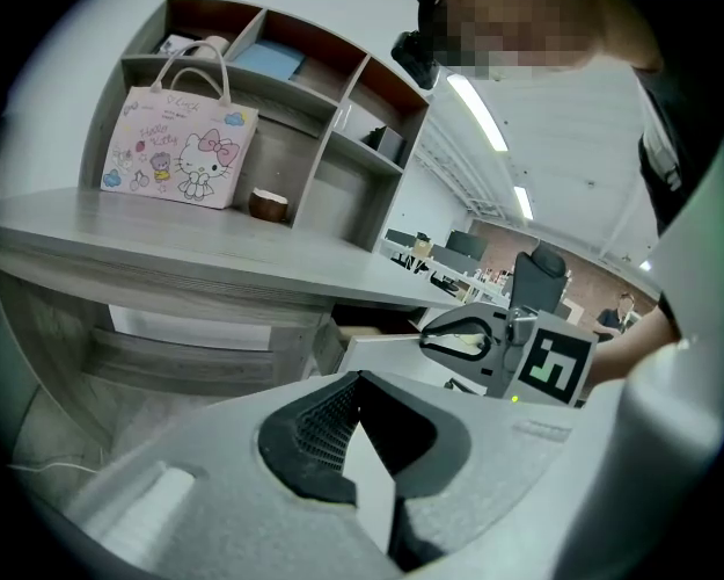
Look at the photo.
Query: What's the camera depth reading for the small bowl @ (269, 205) in cm?
Result: 37.0cm.
Query: What's the camera depth reading for point (225, 310) in cm?
Result: 16.3cm.
Query: What's the camera depth reading for point (384, 307) in cm?
Result: 30.5cm.
Query: What's the camera depth reading for point (326, 131) in cm?
Result: 33.8cm.
Query: What's the camera depth reading for point (491, 214) in cm?
Result: 408.1cm.
Query: What's the camera depth reading for point (314, 388) in cm?
Result: 8.5cm.
Query: what depth is point (362, 136) at
Answer in cm.
Result: 47.7cm.
Query: At what distance from the camera does point (277, 196) appear in cm?
Result: 37.5cm.
